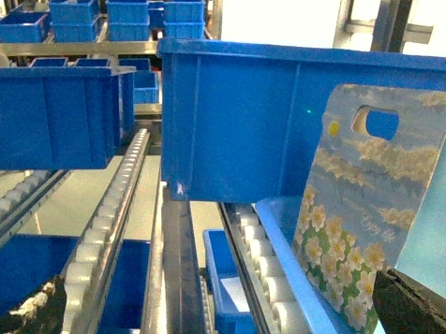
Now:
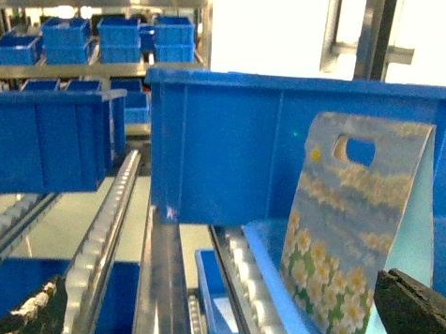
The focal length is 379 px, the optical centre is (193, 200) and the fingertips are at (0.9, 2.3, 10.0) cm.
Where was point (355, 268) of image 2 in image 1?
[373, 245]
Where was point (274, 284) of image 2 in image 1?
[287, 261]
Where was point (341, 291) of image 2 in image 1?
[357, 268]
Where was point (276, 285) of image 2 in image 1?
[290, 262]
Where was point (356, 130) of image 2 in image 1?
[378, 101]
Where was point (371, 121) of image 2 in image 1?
[395, 91]
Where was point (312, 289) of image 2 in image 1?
[326, 266]
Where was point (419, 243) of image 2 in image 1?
[442, 219]
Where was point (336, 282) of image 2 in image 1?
[352, 258]
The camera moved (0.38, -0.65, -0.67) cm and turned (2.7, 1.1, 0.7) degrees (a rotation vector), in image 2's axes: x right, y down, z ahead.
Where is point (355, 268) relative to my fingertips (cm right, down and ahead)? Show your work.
Match in image 1: (373, 245)
Lens distortion: small
Corrected for the turn = (373, 245) rotated by (-2.7, -1.1, -0.7) degrees = (366, 261)
Parallax in x = 366 - 355 = 11 px
Pixels from centre = 366 - 193 = 173 px
Depth = (focal length * move right - pixels from centre * move ahead) / parallax = (379 * 0.38 - 173 * (-0.67)) / 11 = (144.02 - (-115.91)) / 11 = 259.93 / 11 = 23.6 cm
Right of the camera = (x - centre x) * depth / focal length = (355 - 193) * 23.6 / 379 = 10.1 cm
Down from the camera = (y - centre y) * depth / focal length = (268 - 200) * 23.6 / 379 = 4.2 cm
From the fingertips = (right, down, depth) - fingertips = (10.1, 4.2, 23.6) - (0.9, 2.3, 10.0) = (9.2, 1.9, 13.6) cm
Between the fingers? no
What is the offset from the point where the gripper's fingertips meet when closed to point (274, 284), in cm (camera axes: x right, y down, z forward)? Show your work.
Match in image 1: (287, 261)
Lens distortion: small
Corrected for the turn = (287, 261) rotated by (-2.7, -1.1, -0.7) degrees = (281, 278)
Parallax in x = 281 - 274 = 7 px, too small to triangulate
Depth by eye ≈ 28.5 cm
Right of the camera = (x - centre x) * depth / focal length = (274 - 193) * 28.5 / 379 = 6.1 cm
Down from the camera = (y - centre y) * depth / focal length = (284 - 200) * 28.5 / 379 = 6.3 cm
From the fingertips = (right, down, depth) - fingertips = (6.1, 6.3, 28.5) - (0.9, 2.3, 10.0) = (5.2, 4.0, 18.5) cm
Between the fingers? no
